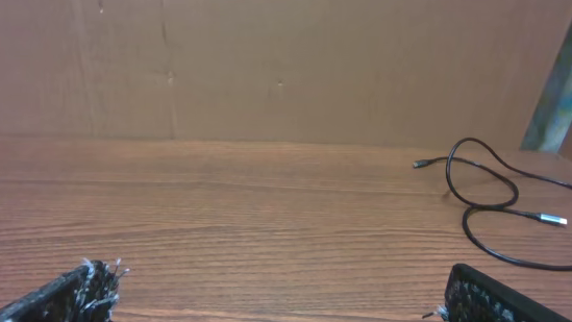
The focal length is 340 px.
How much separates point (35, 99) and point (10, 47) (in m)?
0.091

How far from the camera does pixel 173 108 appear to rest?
0.614 m

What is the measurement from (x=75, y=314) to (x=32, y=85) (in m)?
0.671

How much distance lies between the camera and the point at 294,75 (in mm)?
591

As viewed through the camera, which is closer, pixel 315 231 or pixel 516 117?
pixel 315 231

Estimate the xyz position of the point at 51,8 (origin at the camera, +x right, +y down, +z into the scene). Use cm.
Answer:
(-37.9, -24.6, 53.5)

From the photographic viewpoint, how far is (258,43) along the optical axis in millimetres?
566

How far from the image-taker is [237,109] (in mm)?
617

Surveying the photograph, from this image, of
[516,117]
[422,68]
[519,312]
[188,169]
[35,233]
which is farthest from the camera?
[516,117]

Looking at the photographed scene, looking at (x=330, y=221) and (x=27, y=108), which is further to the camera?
(x=27, y=108)

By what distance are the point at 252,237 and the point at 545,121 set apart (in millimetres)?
618

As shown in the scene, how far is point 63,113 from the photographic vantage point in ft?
2.008

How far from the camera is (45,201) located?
43.6cm

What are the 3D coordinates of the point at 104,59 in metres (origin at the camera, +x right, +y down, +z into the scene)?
(-0.312, -0.174, 0.573)

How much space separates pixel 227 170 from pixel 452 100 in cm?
42.4

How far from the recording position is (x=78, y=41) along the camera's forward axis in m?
0.558

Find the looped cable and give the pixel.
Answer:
[495, 204]

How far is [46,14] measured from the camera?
538mm
